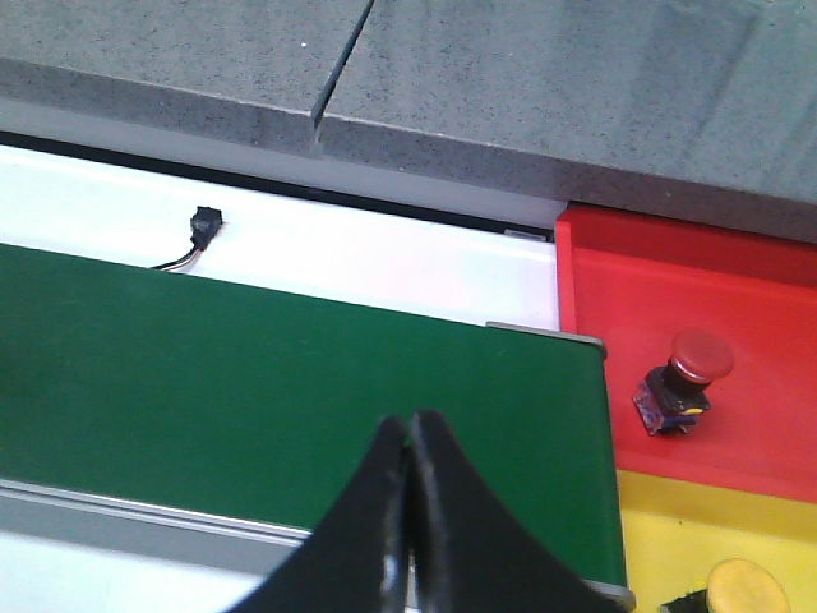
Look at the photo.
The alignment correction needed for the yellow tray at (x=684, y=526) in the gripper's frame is 17.1 centimeters right and 20.6 centimeters down.
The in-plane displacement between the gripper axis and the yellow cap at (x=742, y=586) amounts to 15.5 centimeters right and 16.4 centimeters down.
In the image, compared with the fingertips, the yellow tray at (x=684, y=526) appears lower.
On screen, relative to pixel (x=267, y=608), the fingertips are higher.
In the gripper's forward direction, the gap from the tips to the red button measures 26.0 centimeters.
